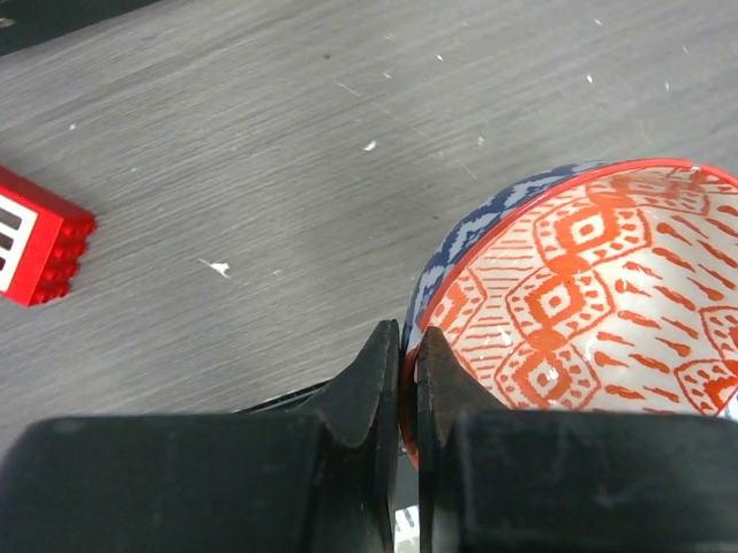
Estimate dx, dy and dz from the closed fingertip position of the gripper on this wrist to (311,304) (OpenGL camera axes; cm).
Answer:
(-4.9, 0.0, -19.5)

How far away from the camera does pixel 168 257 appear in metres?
0.346

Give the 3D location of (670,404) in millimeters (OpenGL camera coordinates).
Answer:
(105, -45, -164)

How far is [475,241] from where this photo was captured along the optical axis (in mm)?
110

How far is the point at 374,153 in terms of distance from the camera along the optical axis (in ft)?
1.055

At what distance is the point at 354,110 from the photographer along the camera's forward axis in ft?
1.042

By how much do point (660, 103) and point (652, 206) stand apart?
205 mm

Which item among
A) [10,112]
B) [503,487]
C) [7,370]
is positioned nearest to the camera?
[503,487]

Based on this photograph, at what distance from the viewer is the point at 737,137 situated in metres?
0.299

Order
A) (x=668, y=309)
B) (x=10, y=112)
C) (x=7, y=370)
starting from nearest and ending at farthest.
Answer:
(x=668, y=309)
(x=10, y=112)
(x=7, y=370)

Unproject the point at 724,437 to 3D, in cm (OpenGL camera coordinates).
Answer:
(2.4, -1.1, -3.1)

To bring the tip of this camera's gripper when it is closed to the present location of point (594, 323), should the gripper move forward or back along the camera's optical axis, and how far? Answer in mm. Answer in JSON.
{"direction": "forward", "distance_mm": 29}

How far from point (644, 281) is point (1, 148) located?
385 mm

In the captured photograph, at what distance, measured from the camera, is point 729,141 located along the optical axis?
0.983 feet

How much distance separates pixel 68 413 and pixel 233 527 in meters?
0.410

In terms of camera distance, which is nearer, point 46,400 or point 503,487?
point 503,487

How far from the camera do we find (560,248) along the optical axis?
0.544 ft

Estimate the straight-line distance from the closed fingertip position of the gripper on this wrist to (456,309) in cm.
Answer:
2.6

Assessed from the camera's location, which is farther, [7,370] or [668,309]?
[7,370]

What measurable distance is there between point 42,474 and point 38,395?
0.408 metres

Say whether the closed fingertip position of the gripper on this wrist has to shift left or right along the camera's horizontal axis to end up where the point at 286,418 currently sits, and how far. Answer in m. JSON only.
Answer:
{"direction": "left", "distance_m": 0.017}

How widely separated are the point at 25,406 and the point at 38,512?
1.371 feet

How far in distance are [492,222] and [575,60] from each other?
24.7 centimetres

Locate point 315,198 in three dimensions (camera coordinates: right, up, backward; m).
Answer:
(-0.034, 0.051, -0.330)

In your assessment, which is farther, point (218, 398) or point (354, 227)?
point (218, 398)

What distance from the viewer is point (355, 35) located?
0.309 metres

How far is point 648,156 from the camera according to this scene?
0.307 metres
